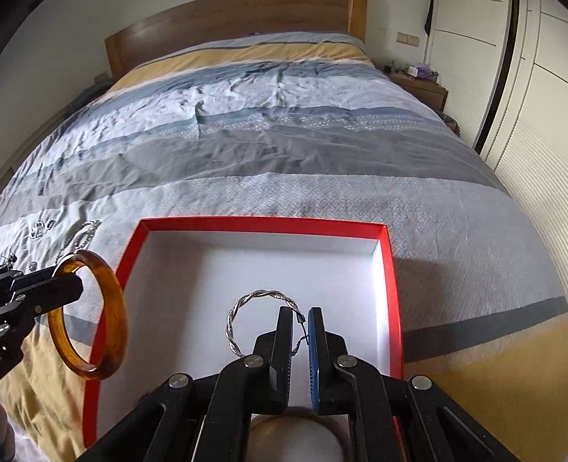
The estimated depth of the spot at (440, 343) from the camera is 13.5 cm.
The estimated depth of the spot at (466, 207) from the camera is 22.5 cm.
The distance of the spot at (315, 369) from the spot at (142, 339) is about 15.7 cm.
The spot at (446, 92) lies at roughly 107.2 cm from the camera.
